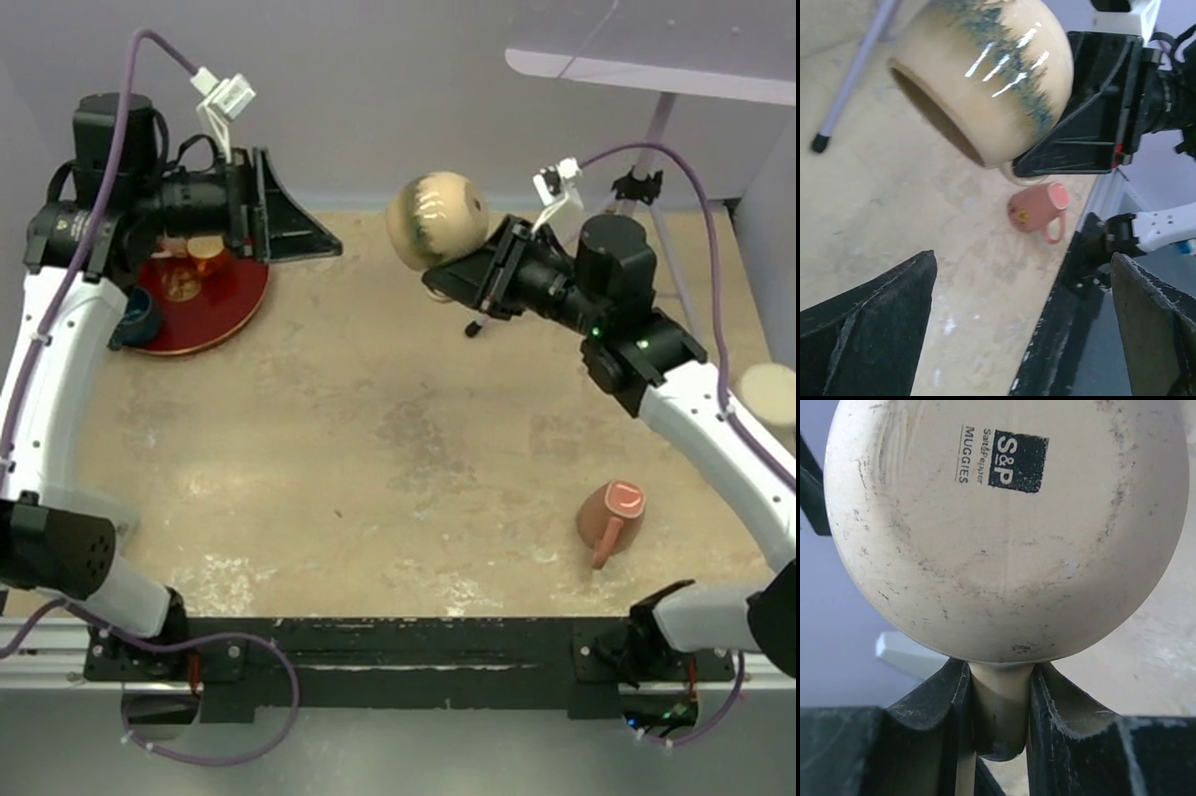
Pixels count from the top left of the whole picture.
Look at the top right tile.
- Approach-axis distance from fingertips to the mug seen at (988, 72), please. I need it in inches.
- 3.4 inches in the pointing direction.
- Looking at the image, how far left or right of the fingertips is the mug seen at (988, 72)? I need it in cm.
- Around 1.9 centimetres to the left.
